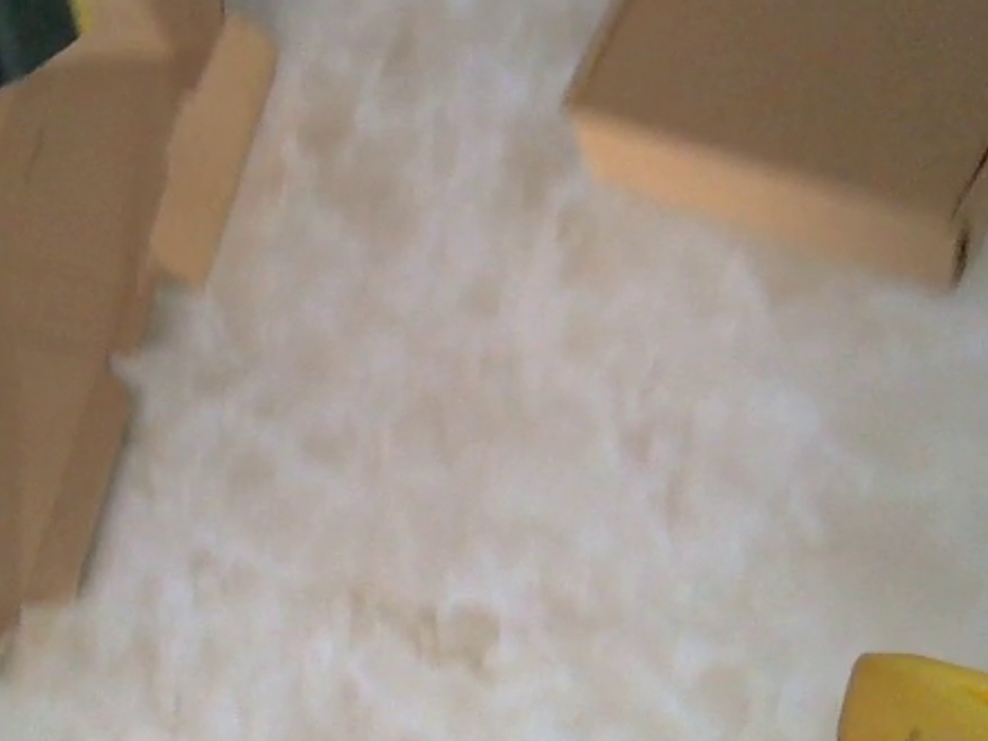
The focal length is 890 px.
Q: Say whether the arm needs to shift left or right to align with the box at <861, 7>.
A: right
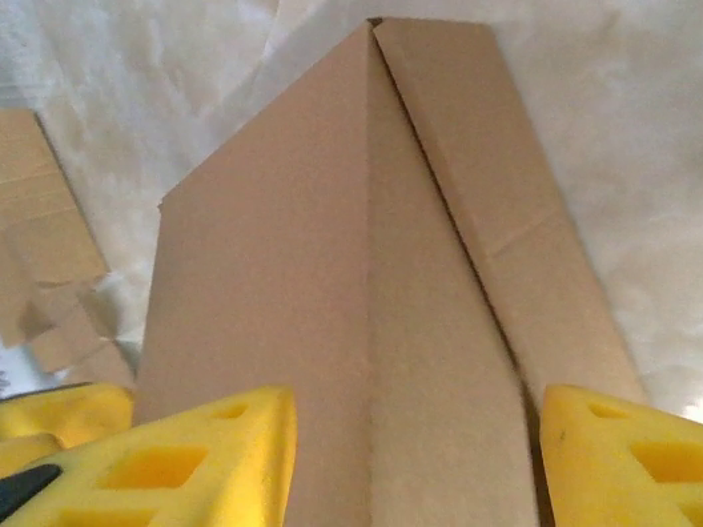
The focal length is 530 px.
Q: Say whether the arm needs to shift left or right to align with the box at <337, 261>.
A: left
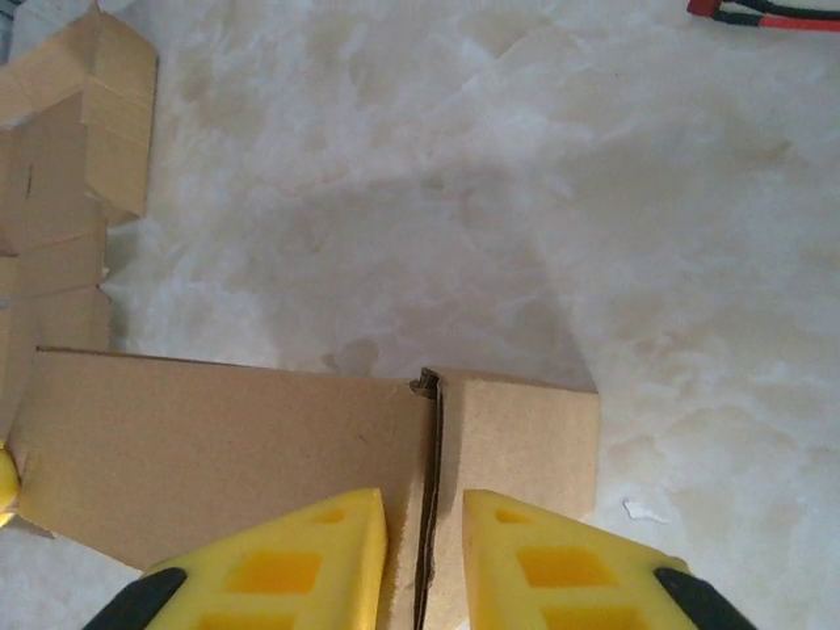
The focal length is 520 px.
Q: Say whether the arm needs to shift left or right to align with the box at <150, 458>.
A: left
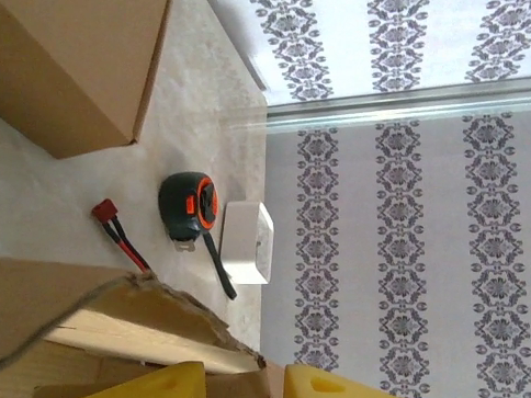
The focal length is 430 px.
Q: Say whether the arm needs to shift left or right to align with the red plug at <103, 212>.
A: left
